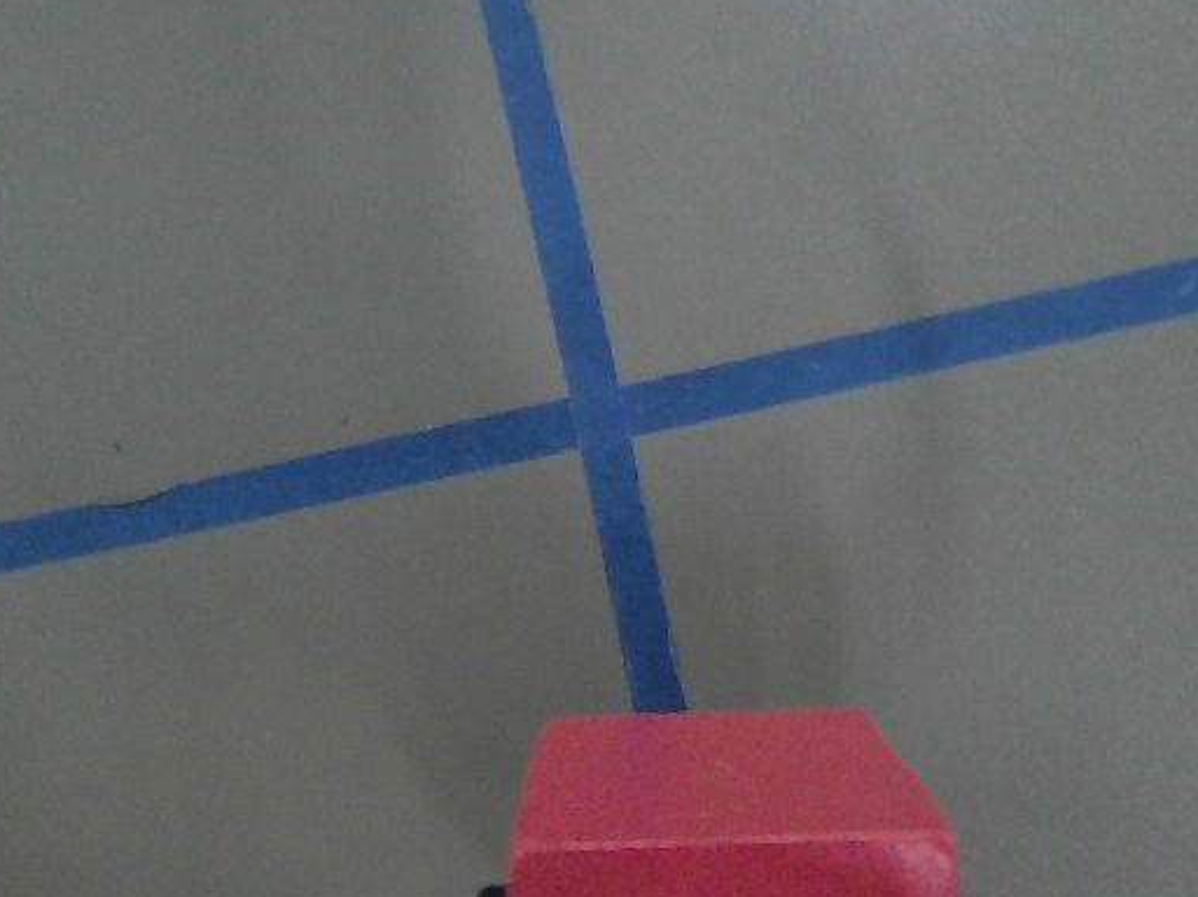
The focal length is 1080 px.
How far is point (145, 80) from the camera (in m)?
0.22
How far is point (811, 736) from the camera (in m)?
0.15
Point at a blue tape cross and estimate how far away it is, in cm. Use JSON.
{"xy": [606, 447], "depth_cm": 20.4}
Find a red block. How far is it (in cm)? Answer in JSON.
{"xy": [771, 809], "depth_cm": 12.9}
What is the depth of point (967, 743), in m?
0.19
